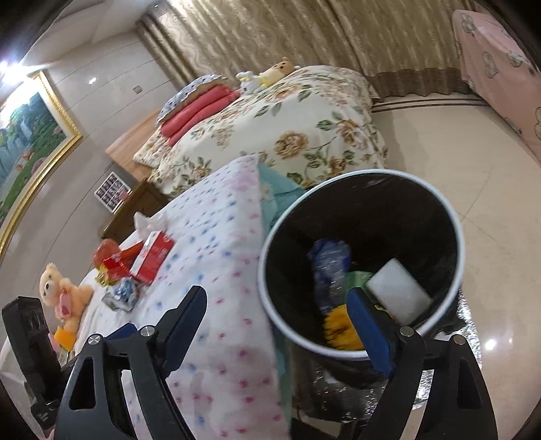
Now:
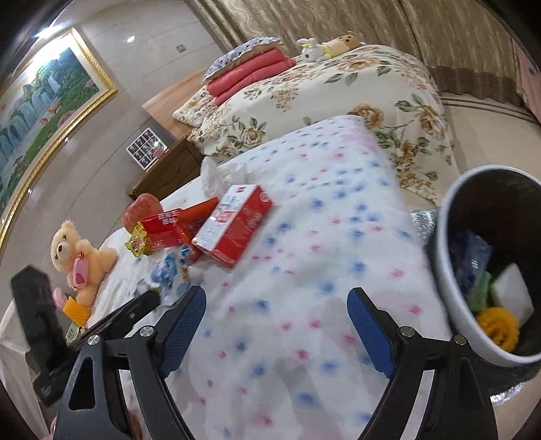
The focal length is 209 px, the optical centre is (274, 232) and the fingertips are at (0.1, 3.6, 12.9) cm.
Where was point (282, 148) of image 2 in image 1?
[192, 196]
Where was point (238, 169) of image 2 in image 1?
[159, 218]
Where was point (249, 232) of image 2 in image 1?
[160, 261]
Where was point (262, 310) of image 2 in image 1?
[159, 307]
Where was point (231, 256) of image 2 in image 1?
[149, 278]
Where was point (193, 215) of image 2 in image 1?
[130, 254]
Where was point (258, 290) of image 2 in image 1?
[158, 296]
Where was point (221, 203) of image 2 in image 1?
[145, 244]
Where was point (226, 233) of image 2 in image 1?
[143, 265]
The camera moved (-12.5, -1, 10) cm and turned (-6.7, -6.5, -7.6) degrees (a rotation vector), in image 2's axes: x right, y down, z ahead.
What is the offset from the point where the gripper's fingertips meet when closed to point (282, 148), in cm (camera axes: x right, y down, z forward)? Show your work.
Same point in image 1: (192, 196)
Lens distortion: too large to triangulate
Depth by eye: about 31.4 cm
Right of the camera: about 1.2 cm
Down from the camera: about -13.4 cm
From the fingertips = (right, down, depth) - fingertips = (1.2, -13.4, 31.4) - (0.1, 3.6, 12.9) = (1.1, -17.0, 18.5) cm
Between the fingers? no
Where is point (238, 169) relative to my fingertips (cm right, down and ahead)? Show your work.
Same point in image 1: (159, 218)
Lens distortion: too large to triangulate
Depth by eye: about 28.0 cm
Right of the camera: about -5.1 cm
Down from the camera: about -8.8 cm
From the fingertips = (right, down, depth) - fingertips = (-5.1, -8.8, 28.0) - (0.1, 3.6, 12.9) = (-5.2, -12.4, 15.1) cm
Between the fingers? no
